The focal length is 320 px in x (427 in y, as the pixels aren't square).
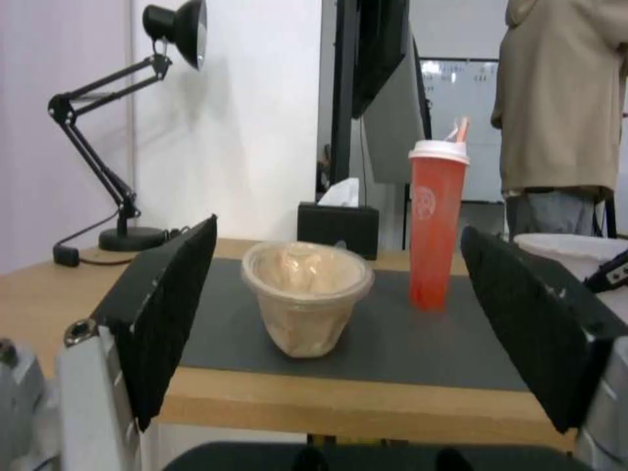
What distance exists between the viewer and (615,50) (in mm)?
1023

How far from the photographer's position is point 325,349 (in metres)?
0.342

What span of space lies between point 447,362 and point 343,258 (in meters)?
0.163

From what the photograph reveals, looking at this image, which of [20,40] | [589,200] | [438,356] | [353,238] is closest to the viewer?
[438,356]

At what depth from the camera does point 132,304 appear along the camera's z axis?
3.14 inches

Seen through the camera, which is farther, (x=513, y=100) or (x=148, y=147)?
(x=513, y=100)

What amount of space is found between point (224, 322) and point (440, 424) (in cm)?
27.2

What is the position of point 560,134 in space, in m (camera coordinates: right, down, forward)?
(0.878, -0.267, 1.095)

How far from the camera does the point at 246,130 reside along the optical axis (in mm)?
905

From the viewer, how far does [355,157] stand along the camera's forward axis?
9.340 ft

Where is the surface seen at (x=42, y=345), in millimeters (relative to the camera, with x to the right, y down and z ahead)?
(-289, 89, 335)

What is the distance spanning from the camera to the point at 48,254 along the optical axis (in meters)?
0.921

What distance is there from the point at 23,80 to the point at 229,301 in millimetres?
886

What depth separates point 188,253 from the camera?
10.5cm

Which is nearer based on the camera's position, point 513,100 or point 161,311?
point 161,311

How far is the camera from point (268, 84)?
35.15 inches

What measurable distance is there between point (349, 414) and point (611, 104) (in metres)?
1.300

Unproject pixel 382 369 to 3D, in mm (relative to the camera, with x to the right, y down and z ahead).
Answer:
(75, 106, 334)

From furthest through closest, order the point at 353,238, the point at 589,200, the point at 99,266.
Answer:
1. the point at 589,200
2. the point at 353,238
3. the point at 99,266

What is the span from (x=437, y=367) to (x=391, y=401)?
0.080 m

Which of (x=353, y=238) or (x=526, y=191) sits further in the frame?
(x=526, y=191)

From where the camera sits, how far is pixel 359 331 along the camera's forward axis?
1.346 ft

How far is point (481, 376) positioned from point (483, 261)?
0.874ft
